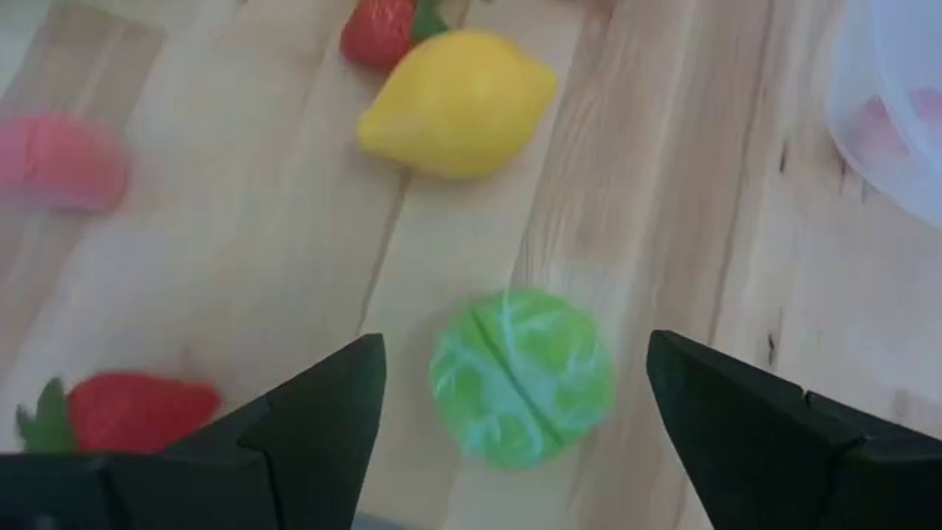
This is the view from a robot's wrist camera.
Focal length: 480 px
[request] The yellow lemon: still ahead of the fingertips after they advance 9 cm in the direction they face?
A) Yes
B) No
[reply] B)
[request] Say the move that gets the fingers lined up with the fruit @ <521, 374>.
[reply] Right 0.2 cm, down 1.3 cm
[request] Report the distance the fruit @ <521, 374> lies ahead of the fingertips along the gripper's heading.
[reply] 1.0 cm
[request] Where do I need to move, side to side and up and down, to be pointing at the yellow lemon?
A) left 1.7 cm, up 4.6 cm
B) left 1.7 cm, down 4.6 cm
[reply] A)
